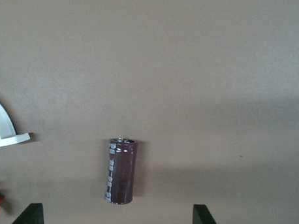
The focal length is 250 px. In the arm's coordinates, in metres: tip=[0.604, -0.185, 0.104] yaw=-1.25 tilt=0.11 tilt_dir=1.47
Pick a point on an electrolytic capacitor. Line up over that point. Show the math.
Electrolytic capacitor: at (122, 170)
Spot straight below the gripper: (132, 181)
Gap right in the image ≈ -0.009 m
Gap up in the image ≈ 0.011 m
Image right, in the arm's axes = (cos(yaw), sin(yaw)) = (cos(-1.25), sin(-1.25)) = (0.315, -0.949)
Image up, in the arm's axes = (-sin(yaw), cos(yaw)) = (0.949, 0.315)
Move = gap right * image right + gap up * image up = -0.009 * (0.315, -0.949) + 0.011 * (0.949, 0.315) = (0.008, 0.012) m
Goal = tip + move = (0.604, -0.185) + (0.008, 0.012) = (0.612, -0.173) m
Length of the move = sqrt(0.008^2 + 0.012^2) = 0.014 m
Lined up to begin with (within 0.02 m)? 0.014 < 0.02, so yes
